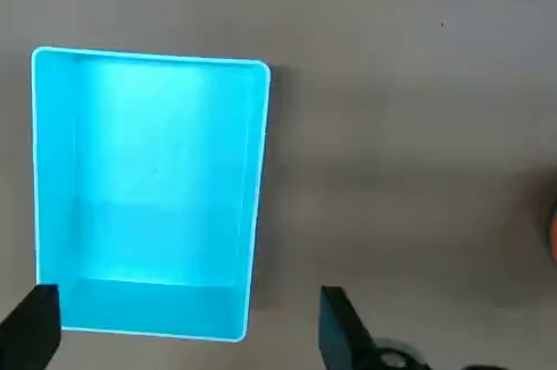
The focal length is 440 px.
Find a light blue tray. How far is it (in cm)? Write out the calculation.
Location: (149, 141)
Edges: (133, 332), (151, 56)
Size in the image = √((151 − 133)² + (332 − 56)²) = 277 px
True size ≈ 33.1 cm
Distance = focal length × true size ÷ size in the image = 440 × 33.1 ÷ 277 = 52.6 cm
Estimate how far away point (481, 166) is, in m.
0.559
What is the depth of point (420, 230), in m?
0.579
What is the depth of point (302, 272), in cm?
59.5
